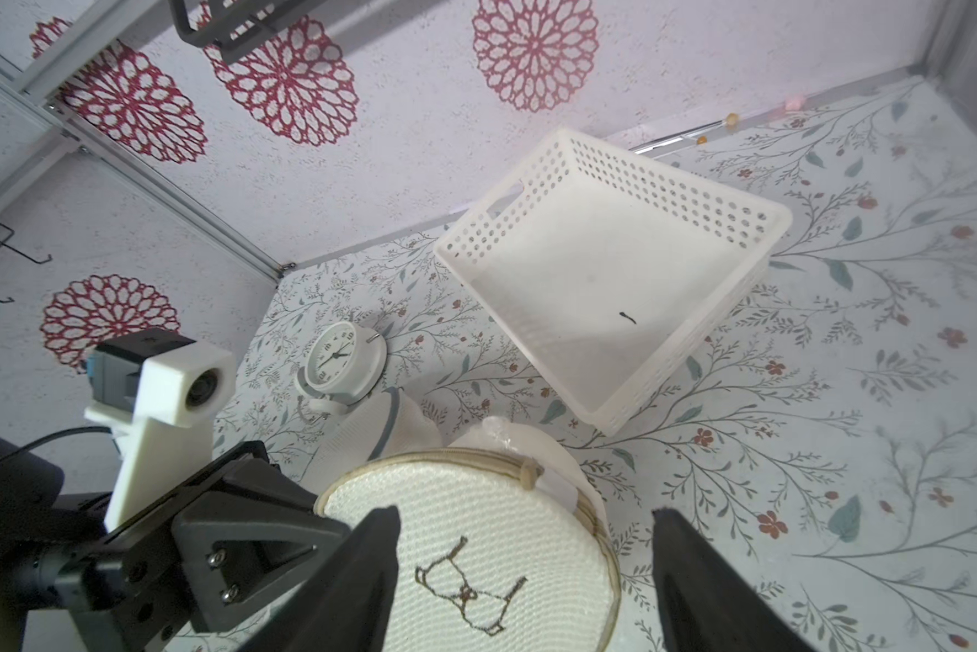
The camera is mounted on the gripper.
Give the end-effector-frame move to the bag @ (x=513, y=546), all three parts. Answer: left by 0.5 cm, down by 7.7 cm, forward by 4.8 cm
What would it take, sideways and vertically, for the arm to point at the white perforated basket @ (x=656, y=168)? Answer: right by 14.9 cm, up by 4.4 cm
How far into the scene is the white perforated basket @ (x=656, y=168), counting from the camera? Answer: 42.4 cm
